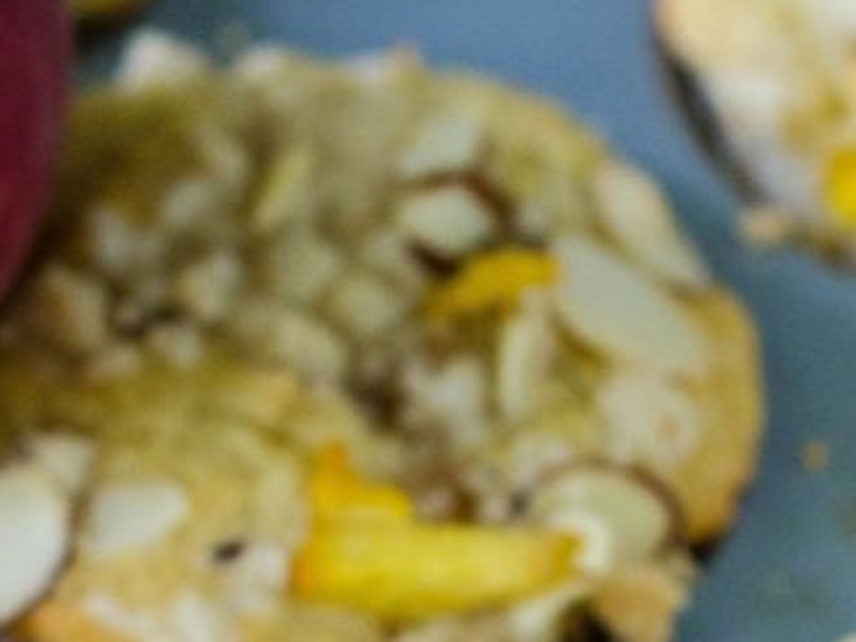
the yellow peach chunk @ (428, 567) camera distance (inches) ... 16.7
